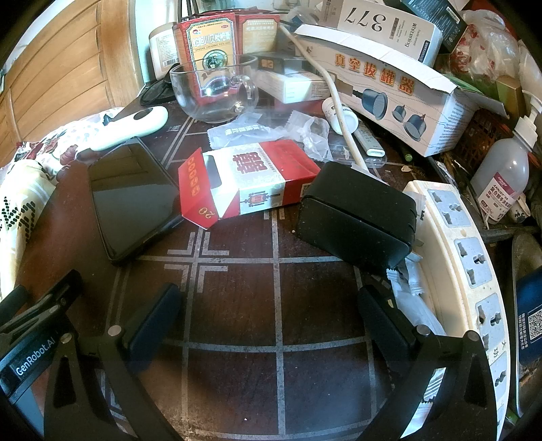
- What's the distance from my viewpoint to the surface at column 404, row 347? Answer in centimetres. Answer in a sentence.
- In this image, the depth of the surface at column 404, row 347 is roughly 5.6 cm.
- What's the length of the vector from the surface at column 401, row 277 to the surface at column 284, row 385? Answer in centimetres. Answer in a sentence.
- As the crow flies, the surface at column 401, row 277 to the surface at column 284, row 385 is 9.3 cm.
- Find the depth of the surface at column 182, row 77. Answer in centimetres. Answer in a sentence.
- The surface at column 182, row 77 is at a depth of 16.0 cm.
- For this image, determine the depth of the surface at column 331, row 231. Answer in centimetres. Answer in a sentence.
- From the look of it, the surface at column 331, row 231 is 11.2 cm from the camera.
- Camera distance of the surface at column 401, row 277? Answer in centimetres. Answer in a sentence.
- The distance from the camera to the surface at column 401, row 277 is 10.8 cm.
- What depth would a depth sensor at the camera report for the surface at column 284, row 385? Answer in centimetres. Answer in a sentence.
- The scene depth at the surface at column 284, row 385 is 8.4 cm.
- i need the depth for the surface at column 398, row 155
Answer in centimetres. Answer in a sentence.
- The surface at column 398, row 155 has a depth from the camera of 19.3 cm.
